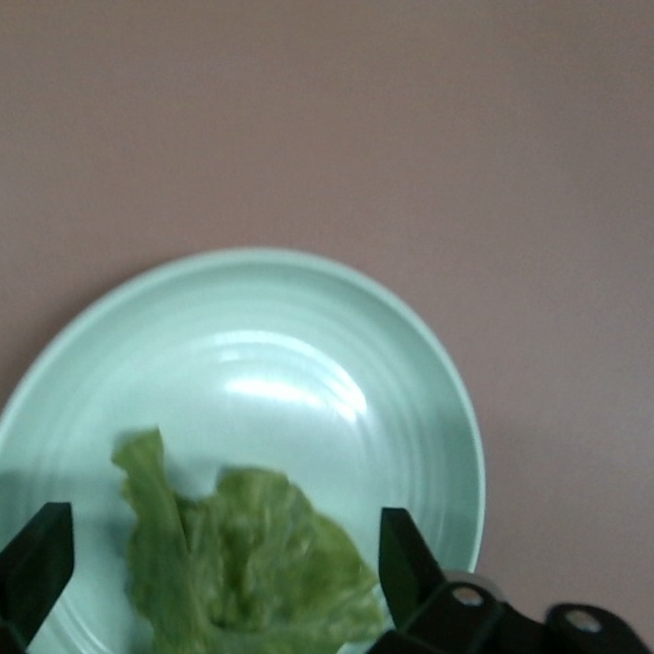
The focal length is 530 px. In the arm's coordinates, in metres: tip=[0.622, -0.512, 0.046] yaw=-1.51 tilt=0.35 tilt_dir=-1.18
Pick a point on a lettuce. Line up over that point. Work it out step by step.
Lettuce: at (244, 572)
Going straight down, the gripper lands at: (204, 505)
Offset right in the image ~ 0.012 m
Offset up in the image ~ -0.024 m
Image right, in the arm's axes = (cos(yaw), sin(yaw)) = (cos(-1.51), sin(-1.51)) = (0.061, -0.998)
Image up, in the arm's axes = (-sin(yaw), cos(yaw)) = (0.998, 0.061)
Move = offset right * image right + offset up * image up = 0.012 * (0.061, -0.998) + (-0.024) * (0.998, 0.061) = (-0.023, -0.013) m
Goal = tip + move = (0.622, -0.512) + (-0.023, -0.013) = (0.599, -0.525) m
Length of the move = sqrt((-0.023)**2 + (-0.013)**2) = 0.026 m
Lined up already (within 0.02 m)? 0.026 >= 0.02, so no
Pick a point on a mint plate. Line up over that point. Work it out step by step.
Mint plate: at (256, 354)
Going straight down, the gripper lands at: (204, 505)
Offset right in the image ~ 0.022 m
Offset up in the image ~ 0.054 m
Image right, in the arm's axes = (cos(yaw), sin(yaw)) = (cos(-1.51), sin(-1.51)) = (0.061, -0.998)
Image up, in the arm's axes = (-sin(yaw), cos(yaw)) = (0.998, 0.061)
Move = offset right * image right + offset up * image up = 0.022 * (0.061, -0.998) + 0.054 * (0.998, 0.061) = (0.055, -0.019) m
Goal = tip + move = (0.622, -0.512) + (0.055, -0.019) = (0.677, -0.531) m
Length of the move = sqrt(0.055**2 + (-0.019)**2) = 0.058 m
Lined up already (within 0.02 m)? 0.058 >= 0.02, so no
